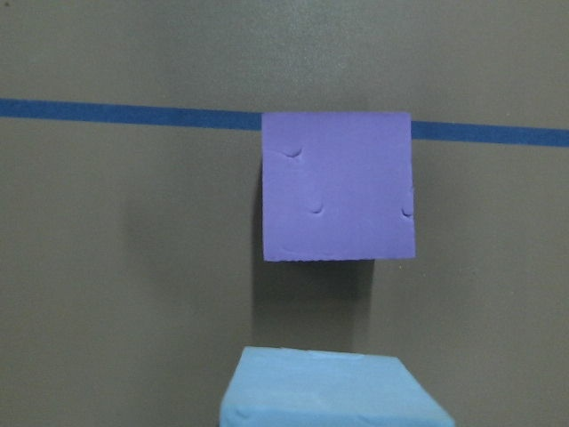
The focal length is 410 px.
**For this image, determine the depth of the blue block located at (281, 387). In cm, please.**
The depth is 13.8 centimetres.

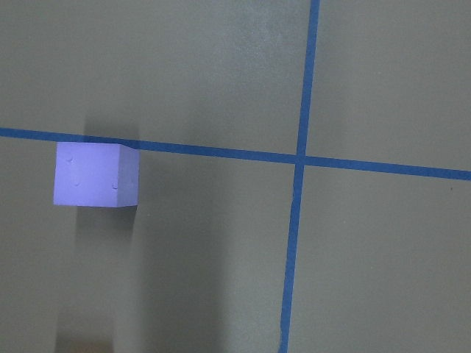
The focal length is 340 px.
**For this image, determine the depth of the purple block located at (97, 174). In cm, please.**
The depth is 32.0 centimetres.

